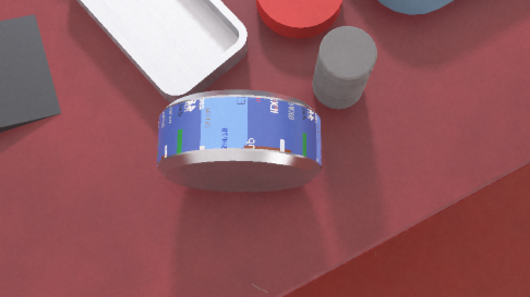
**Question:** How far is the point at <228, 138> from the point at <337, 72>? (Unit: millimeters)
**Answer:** 79 mm

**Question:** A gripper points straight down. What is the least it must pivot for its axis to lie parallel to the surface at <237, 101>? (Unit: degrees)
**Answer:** 89°

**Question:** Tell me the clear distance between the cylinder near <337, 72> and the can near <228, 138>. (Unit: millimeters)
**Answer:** 22 mm

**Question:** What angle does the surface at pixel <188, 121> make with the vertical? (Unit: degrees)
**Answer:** 56°

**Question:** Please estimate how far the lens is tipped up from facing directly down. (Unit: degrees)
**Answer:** 15°

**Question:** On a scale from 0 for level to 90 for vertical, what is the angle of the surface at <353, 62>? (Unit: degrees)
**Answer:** 0°

